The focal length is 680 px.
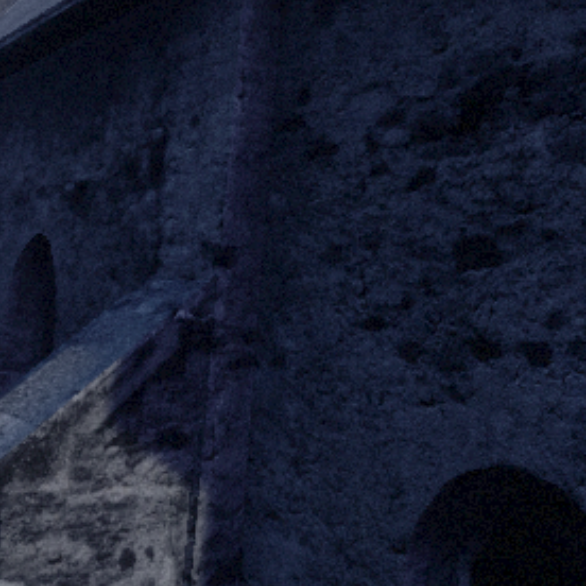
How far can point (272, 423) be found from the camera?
416 centimetres

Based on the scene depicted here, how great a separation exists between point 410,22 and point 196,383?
2344 millimetres

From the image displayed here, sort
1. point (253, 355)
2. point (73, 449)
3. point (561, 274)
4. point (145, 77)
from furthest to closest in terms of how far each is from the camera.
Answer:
point (145, 77) > point (253, 355) > point (73, 449) > point (561, 274)

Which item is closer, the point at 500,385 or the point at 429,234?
the point at 500,385

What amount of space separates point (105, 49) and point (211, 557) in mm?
3871

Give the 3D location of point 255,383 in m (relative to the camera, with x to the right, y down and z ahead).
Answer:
(-0.26, 0.55, 4.28)

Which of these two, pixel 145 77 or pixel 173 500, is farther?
pixel 145 77

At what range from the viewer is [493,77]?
11.4 ft

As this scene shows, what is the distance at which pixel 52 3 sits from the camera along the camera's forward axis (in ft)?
24.3

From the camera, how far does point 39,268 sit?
610 centimetres

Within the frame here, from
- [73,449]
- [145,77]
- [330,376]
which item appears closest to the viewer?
[73,449]

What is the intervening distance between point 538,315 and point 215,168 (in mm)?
1978

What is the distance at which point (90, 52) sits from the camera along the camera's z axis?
543 cm

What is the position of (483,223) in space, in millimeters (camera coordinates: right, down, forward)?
(847, -337, 3435)

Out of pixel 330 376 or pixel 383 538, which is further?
pixel 330 376

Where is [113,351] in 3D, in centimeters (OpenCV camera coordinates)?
(-102, 33, 372)

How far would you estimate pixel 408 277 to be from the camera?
366 cm

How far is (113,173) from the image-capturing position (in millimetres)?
4969

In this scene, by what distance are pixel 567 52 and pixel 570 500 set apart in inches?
76.5

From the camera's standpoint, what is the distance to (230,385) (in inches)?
164

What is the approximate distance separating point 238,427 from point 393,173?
5.73 ft

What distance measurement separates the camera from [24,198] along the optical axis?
5957mm

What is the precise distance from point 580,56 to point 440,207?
2.86 feet
